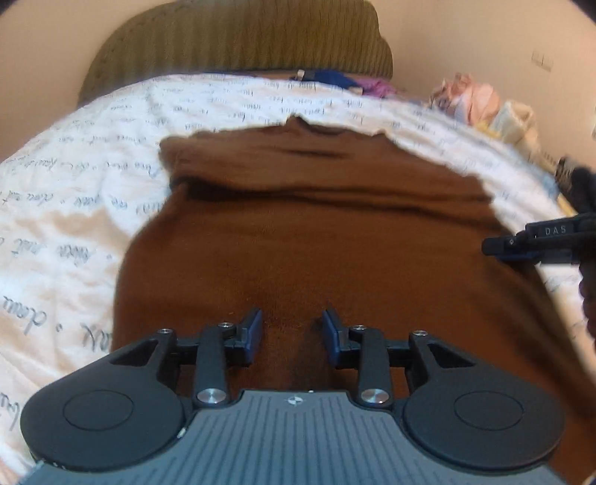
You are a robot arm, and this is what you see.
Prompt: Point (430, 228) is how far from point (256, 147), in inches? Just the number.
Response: 8

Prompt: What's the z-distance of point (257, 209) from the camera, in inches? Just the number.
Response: 9

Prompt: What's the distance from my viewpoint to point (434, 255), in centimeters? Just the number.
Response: 22

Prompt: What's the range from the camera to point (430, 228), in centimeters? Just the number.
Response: 25

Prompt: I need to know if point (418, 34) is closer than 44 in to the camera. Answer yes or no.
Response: no

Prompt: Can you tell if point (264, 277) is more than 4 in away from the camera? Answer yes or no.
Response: yes

